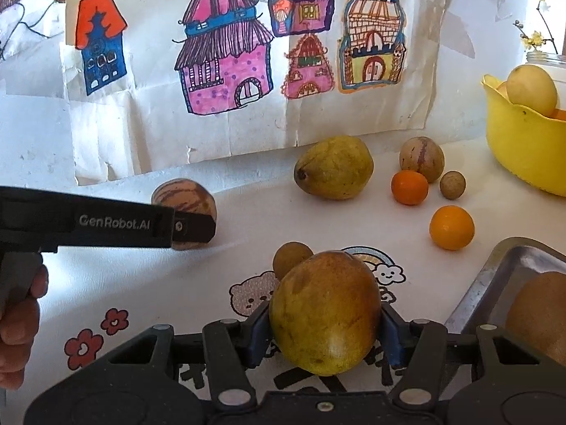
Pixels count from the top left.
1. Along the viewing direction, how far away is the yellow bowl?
about 10.6 inches
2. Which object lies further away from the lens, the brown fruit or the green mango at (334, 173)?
the green mango
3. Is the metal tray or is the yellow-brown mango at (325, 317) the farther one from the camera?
the metal tray
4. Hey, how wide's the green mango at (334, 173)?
about 2.7 inches
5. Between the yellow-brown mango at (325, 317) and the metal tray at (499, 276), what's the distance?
about 5.9 inches
